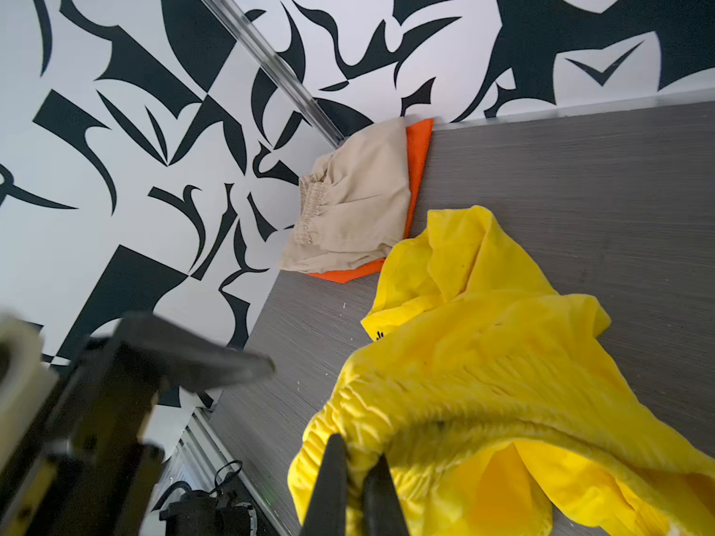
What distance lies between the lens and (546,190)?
44.9cm

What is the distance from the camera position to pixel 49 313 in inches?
21.90

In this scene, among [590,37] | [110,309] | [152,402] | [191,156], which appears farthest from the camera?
[191,156]

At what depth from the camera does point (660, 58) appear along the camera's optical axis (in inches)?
15.58

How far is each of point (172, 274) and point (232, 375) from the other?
0.576m

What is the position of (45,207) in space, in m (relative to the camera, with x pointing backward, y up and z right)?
(-0.532, 0.092, -0.505)

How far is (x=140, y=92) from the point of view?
0.592 meters

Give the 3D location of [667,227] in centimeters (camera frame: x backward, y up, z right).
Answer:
(-34.7, 4.2, 34.7)

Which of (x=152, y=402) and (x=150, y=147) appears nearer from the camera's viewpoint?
(x=152, y=402)

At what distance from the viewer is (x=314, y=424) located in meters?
0.101

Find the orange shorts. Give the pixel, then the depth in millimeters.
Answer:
(417,165), 597 millimeters

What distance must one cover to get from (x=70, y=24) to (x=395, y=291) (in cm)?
64.1

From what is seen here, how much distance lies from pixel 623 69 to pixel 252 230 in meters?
0.729

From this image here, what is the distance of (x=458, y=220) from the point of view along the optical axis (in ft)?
1.520

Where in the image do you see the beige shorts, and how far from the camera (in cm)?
(358,205), 57.6 cm

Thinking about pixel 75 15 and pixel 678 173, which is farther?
pixel 75 15

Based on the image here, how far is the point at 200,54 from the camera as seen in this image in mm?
648

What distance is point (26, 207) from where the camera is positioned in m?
0.518

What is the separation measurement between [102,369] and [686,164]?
571mm
